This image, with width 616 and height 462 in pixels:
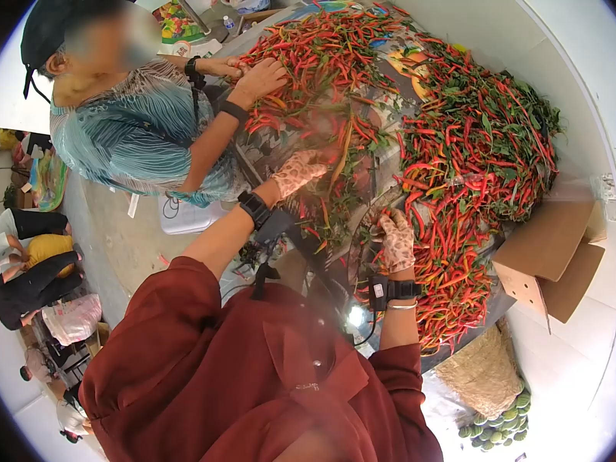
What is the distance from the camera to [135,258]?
140.5 cm

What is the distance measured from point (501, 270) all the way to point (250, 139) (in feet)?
2.448

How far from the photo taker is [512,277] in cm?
41.8

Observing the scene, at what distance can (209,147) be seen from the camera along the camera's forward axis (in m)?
0.404

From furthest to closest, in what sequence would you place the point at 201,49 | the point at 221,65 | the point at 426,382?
the point at 426,382
the point at 201,49
the point at 221,65

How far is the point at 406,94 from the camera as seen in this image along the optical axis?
19.59 inches

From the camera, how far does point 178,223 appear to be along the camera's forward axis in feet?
2.864

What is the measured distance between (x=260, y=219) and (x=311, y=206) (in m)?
0.174

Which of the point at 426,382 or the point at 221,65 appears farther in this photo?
the point at 426,382

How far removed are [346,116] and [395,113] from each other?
127 millimetres

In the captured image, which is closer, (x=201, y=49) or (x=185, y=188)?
(x=185, y=188)

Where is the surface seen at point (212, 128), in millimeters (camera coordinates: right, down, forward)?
(-188, -197, 402)

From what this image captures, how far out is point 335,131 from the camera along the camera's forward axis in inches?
20.78

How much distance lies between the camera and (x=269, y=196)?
41.6cm

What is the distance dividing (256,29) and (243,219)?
24.72 inches

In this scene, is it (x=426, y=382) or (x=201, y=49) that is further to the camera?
(x=426, y=382)

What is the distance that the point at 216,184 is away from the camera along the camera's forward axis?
2.030ft

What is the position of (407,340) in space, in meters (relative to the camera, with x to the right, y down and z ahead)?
(0.176, 0.199, 0.367)

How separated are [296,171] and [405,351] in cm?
38.4

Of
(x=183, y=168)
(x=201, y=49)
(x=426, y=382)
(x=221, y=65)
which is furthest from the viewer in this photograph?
(x=426, y=382)

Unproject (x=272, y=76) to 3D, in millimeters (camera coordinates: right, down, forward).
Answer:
(-84, -340, 440)

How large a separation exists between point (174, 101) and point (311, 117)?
327 millimetres

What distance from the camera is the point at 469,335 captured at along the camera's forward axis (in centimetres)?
54.0
